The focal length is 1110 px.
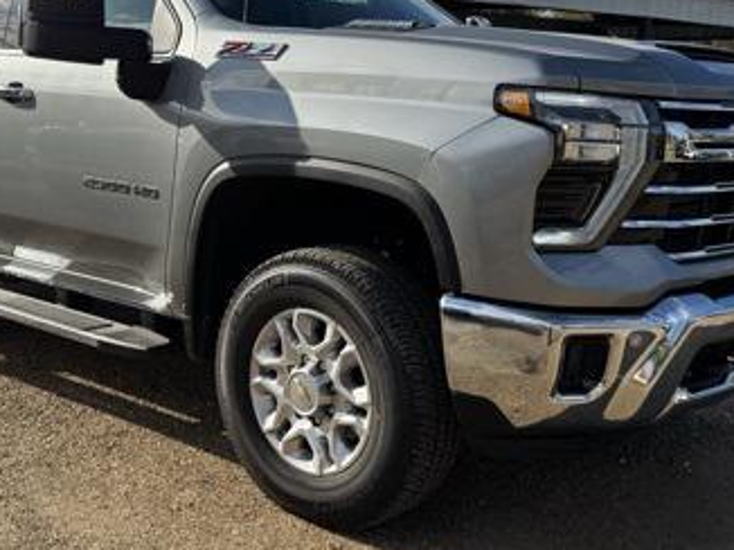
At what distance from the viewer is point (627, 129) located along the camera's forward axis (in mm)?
3135

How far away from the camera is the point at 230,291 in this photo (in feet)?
13.3

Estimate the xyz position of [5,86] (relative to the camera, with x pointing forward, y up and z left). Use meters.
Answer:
(4.49, 0.78, 1.49)

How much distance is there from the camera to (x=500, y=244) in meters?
3.10

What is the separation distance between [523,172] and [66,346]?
11.2ft

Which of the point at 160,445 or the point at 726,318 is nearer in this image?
the point at 726,318

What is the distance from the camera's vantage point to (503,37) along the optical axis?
3.63m

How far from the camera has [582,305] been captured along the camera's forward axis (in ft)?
10.2

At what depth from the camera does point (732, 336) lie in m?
3.38

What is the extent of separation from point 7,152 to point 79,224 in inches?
21.8

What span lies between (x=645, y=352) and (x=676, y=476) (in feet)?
4.43

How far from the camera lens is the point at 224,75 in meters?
3.75

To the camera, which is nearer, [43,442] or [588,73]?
[588,73]

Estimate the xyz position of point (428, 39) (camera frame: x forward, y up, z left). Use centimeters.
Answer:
(344, 73, -19)

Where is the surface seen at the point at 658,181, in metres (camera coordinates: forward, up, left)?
(3.24, 0.27, -0.84)

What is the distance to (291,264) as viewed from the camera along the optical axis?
11.7ft

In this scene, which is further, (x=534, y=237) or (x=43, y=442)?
(x=43, y=442)

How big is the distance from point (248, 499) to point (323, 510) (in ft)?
1.39

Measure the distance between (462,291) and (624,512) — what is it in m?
1.23

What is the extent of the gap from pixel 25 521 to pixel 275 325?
1.03 metres

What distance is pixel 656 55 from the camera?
3395 mm
